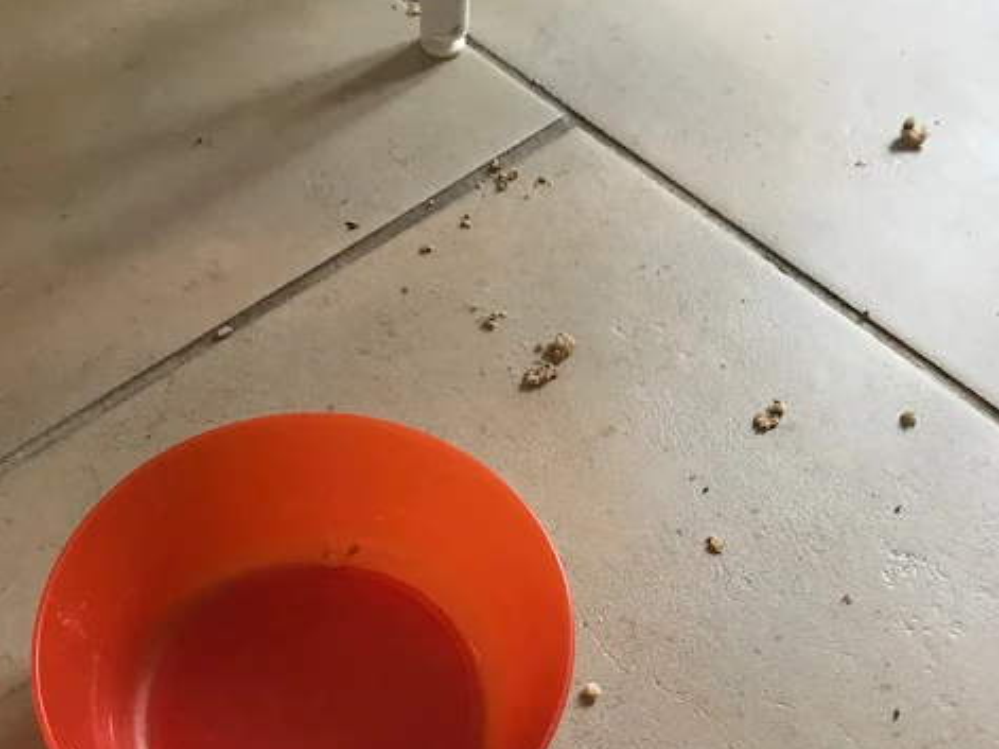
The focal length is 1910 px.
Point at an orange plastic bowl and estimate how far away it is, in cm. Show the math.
Pixel: (304, 652)
Endpoints: (37, 703), (567, 601)
Apparent size = √((567 − 37)² + (703 − 601)²) = 540 px
Actual size ≈ 14.9 cm
Distance from the camera = focal length × actual size / apparent size = 1910 × 14.9 / 540 = 52.7 cm
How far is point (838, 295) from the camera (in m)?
0.643
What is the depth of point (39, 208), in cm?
62.9
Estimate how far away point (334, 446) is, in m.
0.534
